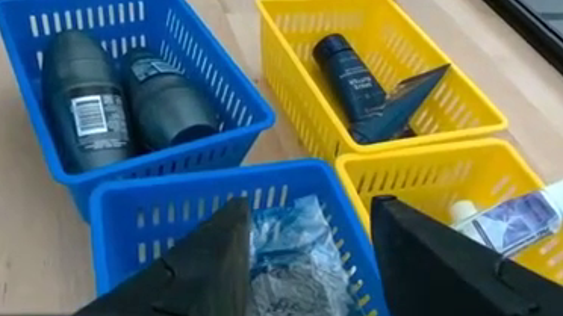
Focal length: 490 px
Q: For the yellow tray seen at x=433, y=176 to end up horizontally centred in the image, which way sideways does it need to move?
(A) right
(B) left
A: (B)
Q: Someone wants to drag the yellow tray seen at x=433, y=176 to the dark bottle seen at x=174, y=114. Do they drag it right or left in the picture?
(A) left
(B) right
A: (A)
Q: On screen, relative to the dark bottle, is the yellow tray seen at x=433, y=176 up or down?
(A) up
(B) down
A: (B)
Q: To put the blue tray seen at x=136, y=14 where the yellow tray seen at x=433, y=176 is, should it go right or left in the photo?
(A) left
(B) right
A: (B)
Q: Given the blue tray seen at x=136, y=14, is the yellow tray seen at x=433, y=176 down or up from it in the picture?
(A) up
(B) down
A: (B)
